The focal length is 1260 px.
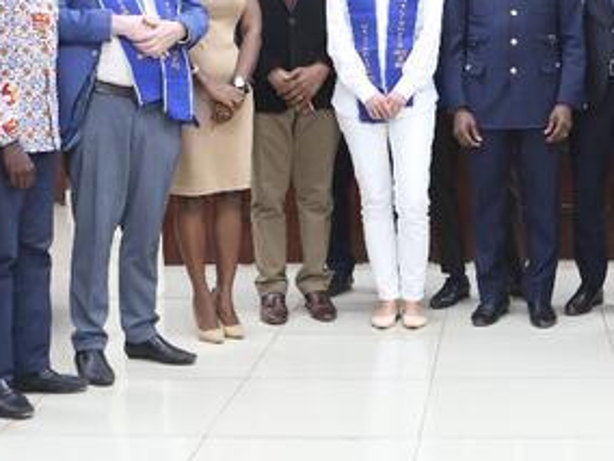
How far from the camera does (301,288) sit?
4.93 meters

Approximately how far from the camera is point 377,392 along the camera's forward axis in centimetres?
387

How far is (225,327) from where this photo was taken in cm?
462

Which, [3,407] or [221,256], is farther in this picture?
[221,256]

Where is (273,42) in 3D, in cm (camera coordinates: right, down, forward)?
(-12, -69, 461)

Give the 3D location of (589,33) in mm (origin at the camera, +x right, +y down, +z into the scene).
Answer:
(1030, -719, 4532)

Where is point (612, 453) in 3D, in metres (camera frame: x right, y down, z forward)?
(0.80, 0.58, 3.25)

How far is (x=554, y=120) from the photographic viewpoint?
4478 millimetres

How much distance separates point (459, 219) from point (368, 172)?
765mm

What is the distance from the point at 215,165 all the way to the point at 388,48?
29.0 inches

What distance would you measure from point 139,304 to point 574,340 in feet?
4.95

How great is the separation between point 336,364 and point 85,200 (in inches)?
38.3

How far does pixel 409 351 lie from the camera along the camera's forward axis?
14.2 ft

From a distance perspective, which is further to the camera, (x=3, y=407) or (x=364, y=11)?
(x=364, y=11)

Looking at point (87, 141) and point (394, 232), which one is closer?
point (87, 141)

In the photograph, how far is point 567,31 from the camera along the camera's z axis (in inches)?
175

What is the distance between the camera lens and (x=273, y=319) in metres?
4.78

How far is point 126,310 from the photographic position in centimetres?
432

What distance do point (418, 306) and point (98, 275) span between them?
4.10 ft

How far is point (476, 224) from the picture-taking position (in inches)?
185

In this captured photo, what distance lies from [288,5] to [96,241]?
117 cm
